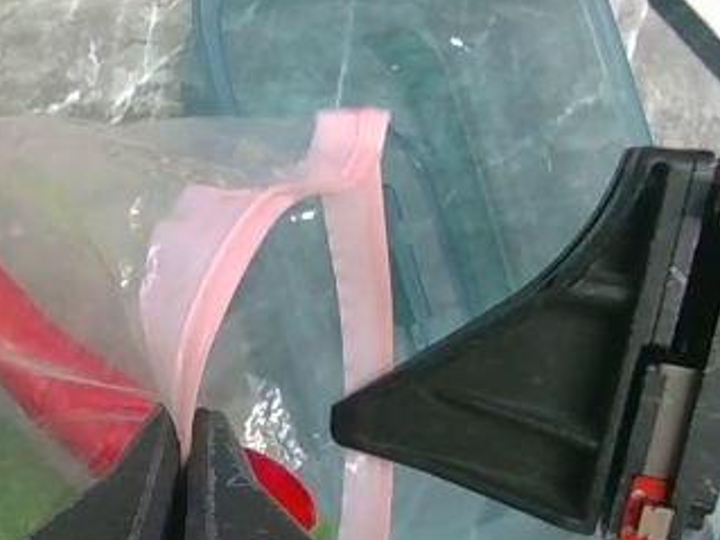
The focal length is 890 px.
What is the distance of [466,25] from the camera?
0.529 m

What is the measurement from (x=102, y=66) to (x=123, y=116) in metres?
0.023

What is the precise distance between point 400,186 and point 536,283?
23.8 centimetres

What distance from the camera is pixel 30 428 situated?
0.220m

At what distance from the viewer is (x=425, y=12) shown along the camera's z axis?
20.15 inches

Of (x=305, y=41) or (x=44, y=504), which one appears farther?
(x=305, y=41)

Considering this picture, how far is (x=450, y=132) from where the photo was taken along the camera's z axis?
1.664 ft

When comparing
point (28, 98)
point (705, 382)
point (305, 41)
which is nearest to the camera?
point (705, 382)

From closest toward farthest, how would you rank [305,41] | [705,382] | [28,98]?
[705,382]
[28,98]
[305,41]

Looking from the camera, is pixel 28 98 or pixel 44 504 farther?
pixel 28 98

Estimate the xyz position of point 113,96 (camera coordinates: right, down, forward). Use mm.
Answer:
(-109, -77, 384)

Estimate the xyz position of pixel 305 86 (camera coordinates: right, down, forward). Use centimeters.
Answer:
(-2.8, -9.1, 45.0)

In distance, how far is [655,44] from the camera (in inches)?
25.40

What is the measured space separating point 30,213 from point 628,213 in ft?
0.493

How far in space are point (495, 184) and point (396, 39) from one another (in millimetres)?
99

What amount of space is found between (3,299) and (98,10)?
20.2 centimetres

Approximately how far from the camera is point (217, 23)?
0.331 metres

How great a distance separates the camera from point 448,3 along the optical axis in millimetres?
523

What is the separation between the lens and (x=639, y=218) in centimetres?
22.8

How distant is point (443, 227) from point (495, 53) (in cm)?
12.0

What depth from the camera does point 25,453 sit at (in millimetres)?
221

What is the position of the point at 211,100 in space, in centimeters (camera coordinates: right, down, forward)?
(-5.6, -6.3, 33.0)
